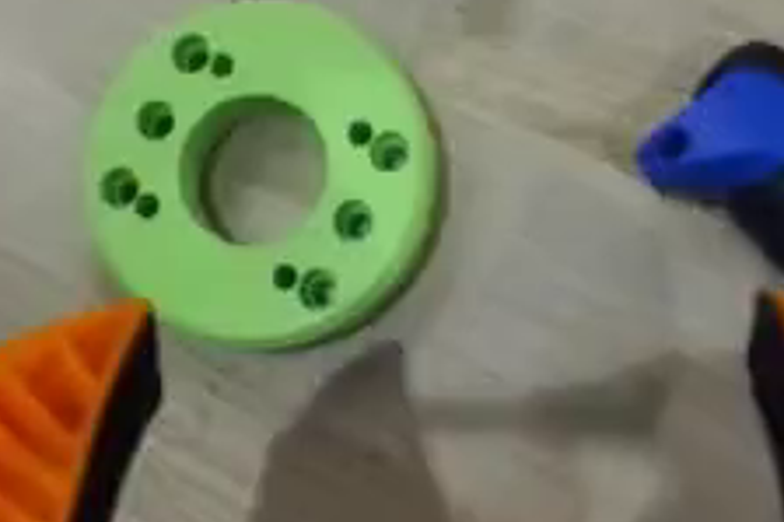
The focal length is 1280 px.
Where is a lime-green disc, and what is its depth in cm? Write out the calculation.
Position in the image: (264, 54)
Edges: (88, 155), (435, 194)
Span in pixels = √((435 − 88)² + (194 − 155)²) = 349 px
True span ≈ 8.9 cm
Distance = focal length × true span / span in pixels = 1280 × 8.9 / 349 = 32.6 cm
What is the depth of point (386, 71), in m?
0.316
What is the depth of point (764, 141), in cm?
28.9
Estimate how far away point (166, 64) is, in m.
0.324
